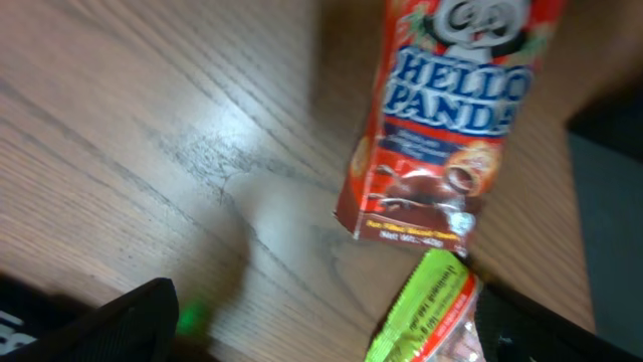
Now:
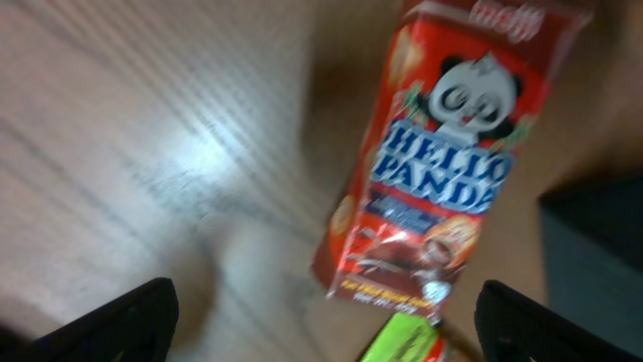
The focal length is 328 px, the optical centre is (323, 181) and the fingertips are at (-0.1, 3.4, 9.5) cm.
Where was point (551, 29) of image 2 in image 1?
out of view
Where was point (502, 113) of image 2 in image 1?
[515, 23]
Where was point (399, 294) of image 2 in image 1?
[424, 229]
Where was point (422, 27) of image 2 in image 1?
out of view
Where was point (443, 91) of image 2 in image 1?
[449, 8]
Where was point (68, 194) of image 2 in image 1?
[102, 170]
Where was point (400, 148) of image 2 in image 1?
[411, 77]
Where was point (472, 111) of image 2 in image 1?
[482, 25]
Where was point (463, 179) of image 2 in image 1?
[479, 101]
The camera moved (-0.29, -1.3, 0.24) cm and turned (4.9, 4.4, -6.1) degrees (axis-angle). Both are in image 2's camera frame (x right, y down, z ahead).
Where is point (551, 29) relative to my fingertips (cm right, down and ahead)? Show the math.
Same point in image 1: out of view, so can't triangulate
Estimated depth ≈ 11.4 cm
Right of the camera = (x - centre x) × depth / focal length = (551 - 323) × 11.4 / 328 = 7.9 cm
Down from the camera = (y - centre y) × depth / focal length = (29 - 181) × 11.4 / 328 = -5.3 cm
Offset = (right, down, depth) - fingertips = (7.9, -5.3, 11.4) - (-0.1, 3.4, 9.5) = (8.0, -8.7, 1.9) cm
Between the fingers? no
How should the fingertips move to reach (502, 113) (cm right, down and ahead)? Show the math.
Same point in image 1: (515, 23)
Lens distortion: small
Corrected for the turn = (515, 23) rotated by (-4.9, -4.4, 6.1) degrees = (490, 80)
Shift in y = 80 - 113 = -33 px
Pixels from centre = 80 - 181 = -101 px
Depth = (focal length × move down - pixels from centre × move ahead) / shift = (328 × (-1.3) - (-101) × 0.24) / (-33) = (-426.4 - (-24.24)) / (-33) = -402.16 / (-33) = 12.2 cm
Right of the camera = (x - centre x) × depth / focal length = (502 - 323) × 12.2 / 328 = 6.7 cm
Down from the camera = (y - centre y) × depth / focal length = (113 - 181) × 12.2 / 328 = -2.5 cm
Offset = (right, down, depth) - fingertips = (6.7, -2.5, 12.2) - (-0.1, 3.4, 9.5) = (6.8, -5.9, 2.7) cm
Between the fingers? no
